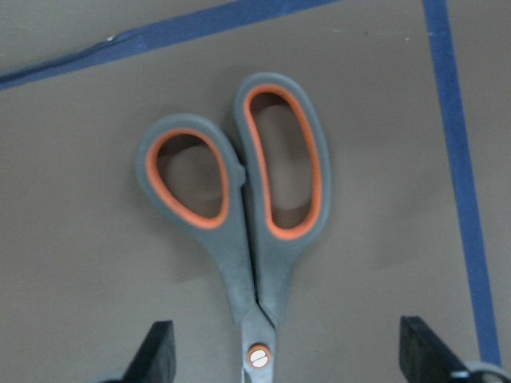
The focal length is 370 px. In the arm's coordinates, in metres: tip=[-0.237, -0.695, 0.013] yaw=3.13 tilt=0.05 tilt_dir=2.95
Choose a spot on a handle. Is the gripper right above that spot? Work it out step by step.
Handle: at (279, 246)
Spot straight below the gripper: (282, 317)
Gap right in the image ~ 0.000 m
Gap up in the image ~ 0.035 m
Image right, in the arm's axes = (cos(yaw), sin(yaw)) = (cos(3.13), sin(3.13)) = (-1.000, 0.012)
Image up, in the arm's axes = (-sin(yaw), cos(yaw)) = (-0.012, -1.000)
Move = gap right * image right + gap up * image up = 0.000 * (-1.000, 0.012) + 0.035 * (-0.012, -1.000) = (0.000, -0.035) m
Goal = tip + move = (-0.237, -0.695) + (0.000, -0.035) = (-0.237, -0.730) m
Length of the move = sqrt(0.000**2 + (-0.035)**2) = 0.035 m
Lined up (within 0.02 m)? 0.035 >= 0.02, so no
